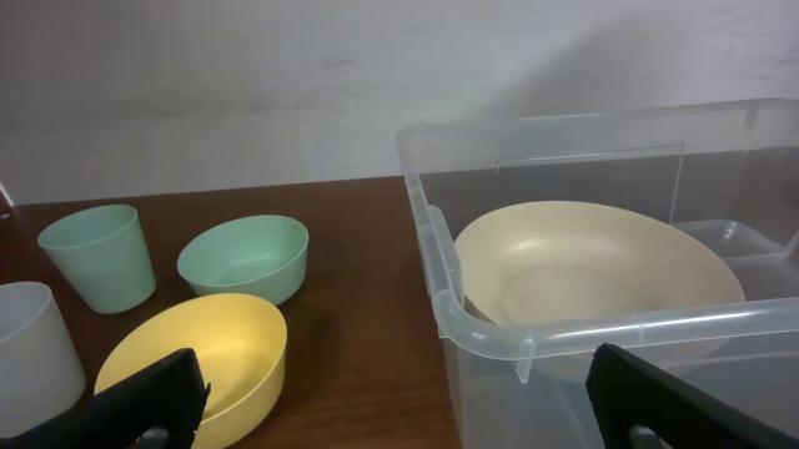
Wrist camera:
A card covers exactly one half of the image, right or left. Which half must it be if the teal bowl at column 245, row 256 is hidden? Answer in JSON.
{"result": "left"}
A card covers exactly one half of the image, left or right. Which half must it be if the yellow bowl at column 229, row 324 is showing? Answer in JSON.
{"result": "right"}
